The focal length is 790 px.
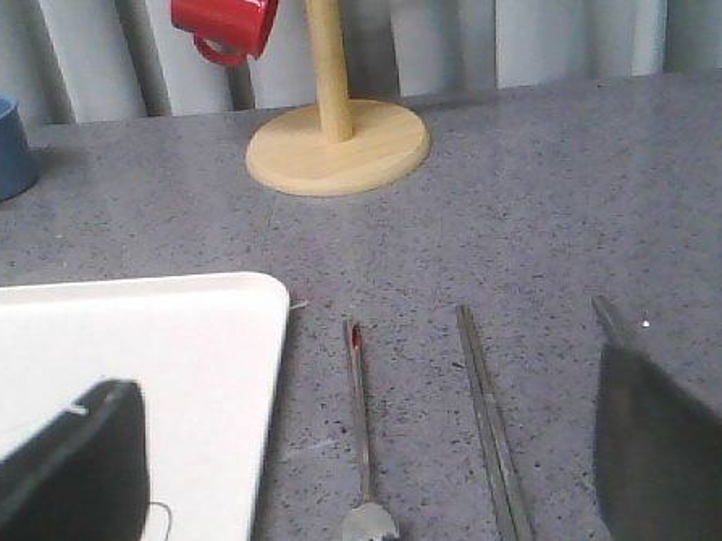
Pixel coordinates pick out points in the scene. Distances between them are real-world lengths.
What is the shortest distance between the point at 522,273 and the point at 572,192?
0.331ft

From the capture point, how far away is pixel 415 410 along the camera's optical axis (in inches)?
15.93

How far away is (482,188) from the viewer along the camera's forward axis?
0.569 meters

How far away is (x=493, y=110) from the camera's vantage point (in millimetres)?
669

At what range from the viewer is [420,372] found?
42.6cm

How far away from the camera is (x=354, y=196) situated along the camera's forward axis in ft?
1.901

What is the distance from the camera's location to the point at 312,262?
517mm

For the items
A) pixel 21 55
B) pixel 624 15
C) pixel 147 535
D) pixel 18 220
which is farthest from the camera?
pixel 21 55

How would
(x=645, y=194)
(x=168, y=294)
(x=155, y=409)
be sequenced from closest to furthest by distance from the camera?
(x=155, y=409) → (x=168, y=294) → (x=645, y=194)

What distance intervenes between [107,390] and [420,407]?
30.9 centimetres

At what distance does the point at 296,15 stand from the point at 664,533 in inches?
25.60

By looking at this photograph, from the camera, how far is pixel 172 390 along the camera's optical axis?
17.04 inches

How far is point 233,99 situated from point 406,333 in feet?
1.255

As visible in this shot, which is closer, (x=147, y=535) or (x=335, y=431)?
(x=147, y=535)

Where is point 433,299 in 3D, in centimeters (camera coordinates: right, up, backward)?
(4.3, -1.7, -47.4)

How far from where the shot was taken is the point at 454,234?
52.6 cm

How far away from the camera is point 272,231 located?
552mm

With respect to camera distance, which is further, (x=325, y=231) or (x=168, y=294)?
(x=325, y=231)

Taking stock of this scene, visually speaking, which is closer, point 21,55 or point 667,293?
point 667,293

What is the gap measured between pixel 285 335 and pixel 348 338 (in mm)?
38

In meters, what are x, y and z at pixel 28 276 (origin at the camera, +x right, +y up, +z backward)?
(-0.223, -0.004, -0.538)

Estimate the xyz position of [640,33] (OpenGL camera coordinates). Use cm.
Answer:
(24.1, 20.4, -67.6)

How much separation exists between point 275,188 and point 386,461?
27.7cm
